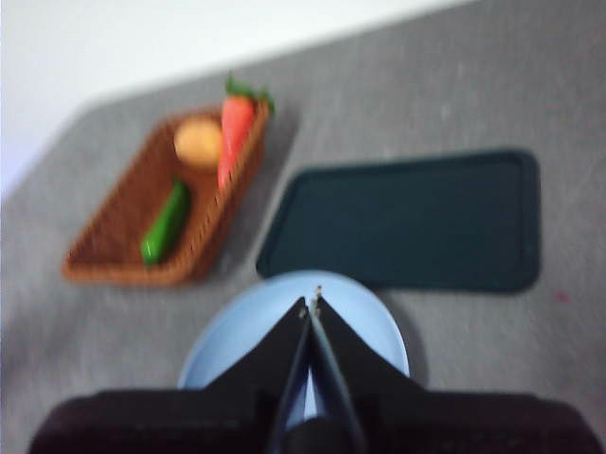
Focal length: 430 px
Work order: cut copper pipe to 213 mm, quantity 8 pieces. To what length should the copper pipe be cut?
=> The copper pipe should be cut to 213 mm.
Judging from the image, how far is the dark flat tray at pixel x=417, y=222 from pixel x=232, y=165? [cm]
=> 23.9
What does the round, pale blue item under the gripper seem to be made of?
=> Probably plastic or ceramic
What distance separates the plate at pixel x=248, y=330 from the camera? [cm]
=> 41.5
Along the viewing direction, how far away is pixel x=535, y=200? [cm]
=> 38.0
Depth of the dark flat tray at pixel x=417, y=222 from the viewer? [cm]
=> 41.8
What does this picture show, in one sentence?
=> A dark gripper is held above a pale blue plate on a grey surface, next to a dark flat tray and a brown basket holding what look like vegetables.
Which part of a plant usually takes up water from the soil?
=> The roots
